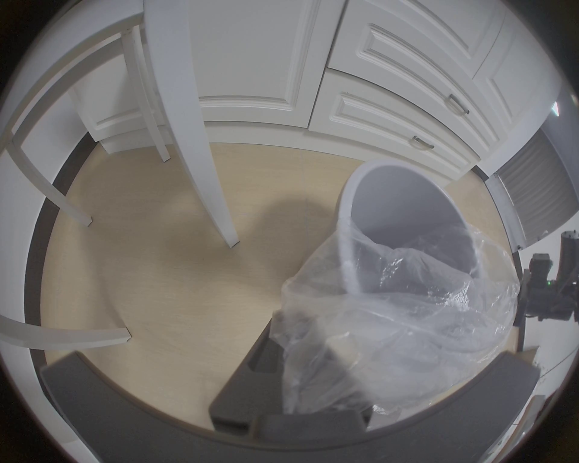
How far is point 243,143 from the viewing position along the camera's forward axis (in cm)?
45.6

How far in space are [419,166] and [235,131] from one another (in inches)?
27.75

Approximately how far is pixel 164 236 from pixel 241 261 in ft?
0.643

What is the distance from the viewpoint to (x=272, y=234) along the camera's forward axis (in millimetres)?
352

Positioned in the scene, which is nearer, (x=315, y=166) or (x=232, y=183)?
(x=232, y=183)

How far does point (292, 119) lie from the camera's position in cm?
37.7

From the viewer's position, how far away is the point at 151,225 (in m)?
0.305

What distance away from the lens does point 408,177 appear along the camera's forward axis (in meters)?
0.164

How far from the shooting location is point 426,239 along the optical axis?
0.608 feet

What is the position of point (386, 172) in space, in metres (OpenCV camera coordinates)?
(0.110, -0.067, 0.153)

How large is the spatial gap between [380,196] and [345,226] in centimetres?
13.4

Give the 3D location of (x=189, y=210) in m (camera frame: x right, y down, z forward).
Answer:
(-0.241, -0.053, 0.339)

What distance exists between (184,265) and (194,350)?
17.4cm

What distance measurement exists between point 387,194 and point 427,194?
2.42 inches

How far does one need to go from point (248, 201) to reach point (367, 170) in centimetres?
30.0

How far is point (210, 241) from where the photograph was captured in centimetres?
31.9

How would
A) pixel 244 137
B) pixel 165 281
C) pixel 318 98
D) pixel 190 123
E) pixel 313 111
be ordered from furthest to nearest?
pixel 244 137
pixel 313 111
pixel 318 98
pixel 165 281
pixel 190 123

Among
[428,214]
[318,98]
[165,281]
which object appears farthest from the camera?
[318,98]

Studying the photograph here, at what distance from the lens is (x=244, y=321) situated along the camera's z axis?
269mm

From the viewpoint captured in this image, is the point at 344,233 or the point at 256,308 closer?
the point at 344,233

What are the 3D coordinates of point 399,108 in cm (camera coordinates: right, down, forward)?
(30.6, -34.1, 30.4)

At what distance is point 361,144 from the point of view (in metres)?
0.447
